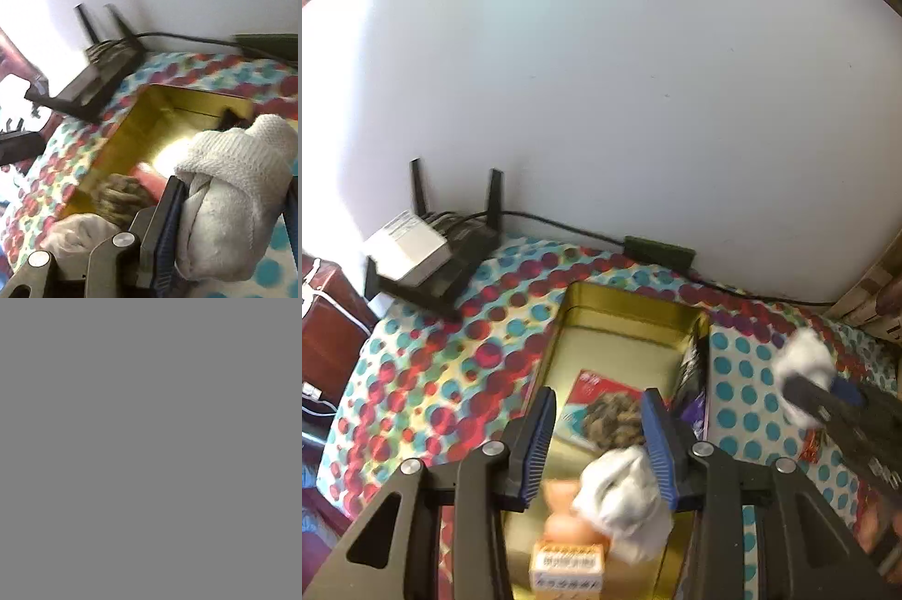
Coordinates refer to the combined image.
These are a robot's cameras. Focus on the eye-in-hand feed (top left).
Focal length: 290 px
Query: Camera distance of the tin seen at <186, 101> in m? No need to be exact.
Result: 0.33
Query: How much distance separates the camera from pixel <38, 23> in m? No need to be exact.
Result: 0.79
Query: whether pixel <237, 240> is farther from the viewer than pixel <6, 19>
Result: Nope
